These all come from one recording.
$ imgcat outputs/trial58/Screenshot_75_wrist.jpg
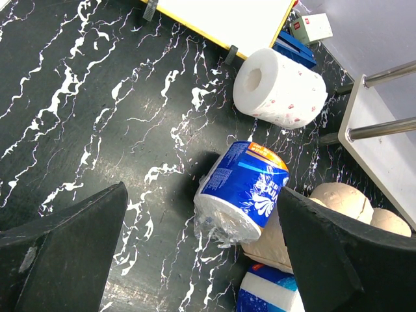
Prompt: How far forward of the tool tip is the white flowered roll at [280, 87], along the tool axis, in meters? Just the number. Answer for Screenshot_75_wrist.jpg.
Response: 0.240

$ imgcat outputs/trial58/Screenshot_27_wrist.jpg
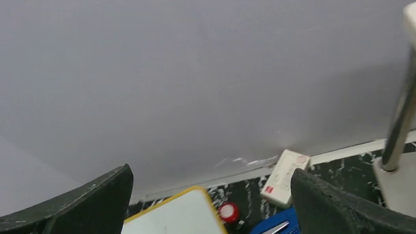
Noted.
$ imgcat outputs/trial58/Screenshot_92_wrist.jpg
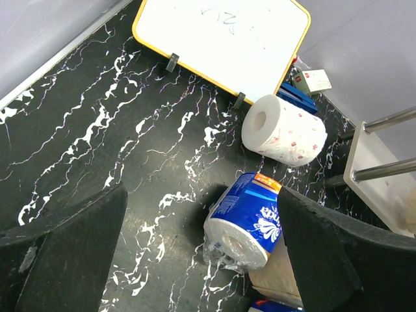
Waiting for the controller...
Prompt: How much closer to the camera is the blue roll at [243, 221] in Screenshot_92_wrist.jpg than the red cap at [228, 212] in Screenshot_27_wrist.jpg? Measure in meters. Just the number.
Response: 0.173

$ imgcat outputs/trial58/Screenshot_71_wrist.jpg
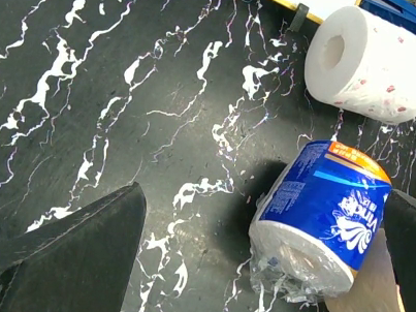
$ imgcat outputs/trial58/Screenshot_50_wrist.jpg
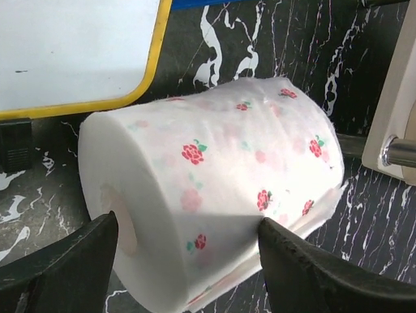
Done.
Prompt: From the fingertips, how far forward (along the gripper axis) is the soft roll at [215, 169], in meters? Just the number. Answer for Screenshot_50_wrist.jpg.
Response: 0.007

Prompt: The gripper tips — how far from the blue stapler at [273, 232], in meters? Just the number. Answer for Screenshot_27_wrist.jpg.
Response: 0.384

